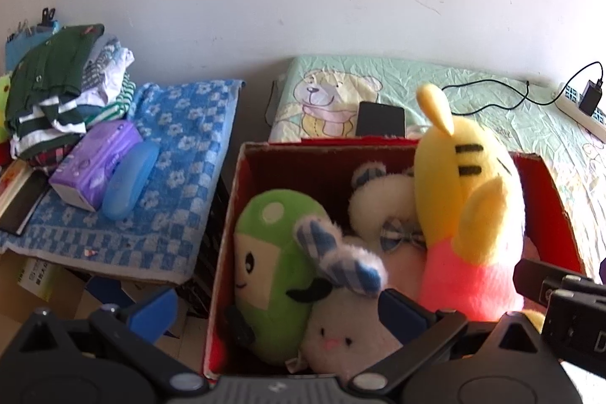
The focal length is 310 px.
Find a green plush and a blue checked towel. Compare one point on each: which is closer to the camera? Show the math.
Green plush: at (269, 322), depth: about 19.0 cm
Blue checked towel: at (189, 120), depth: about 51.9 cm
Depths: 19.0 < 51.9
Answer: green plush
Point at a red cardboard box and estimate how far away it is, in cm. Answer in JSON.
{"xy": [317, 169], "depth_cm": 25.9}
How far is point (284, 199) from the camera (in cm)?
20.6
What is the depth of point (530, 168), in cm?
22.3
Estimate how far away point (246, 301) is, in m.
0.196
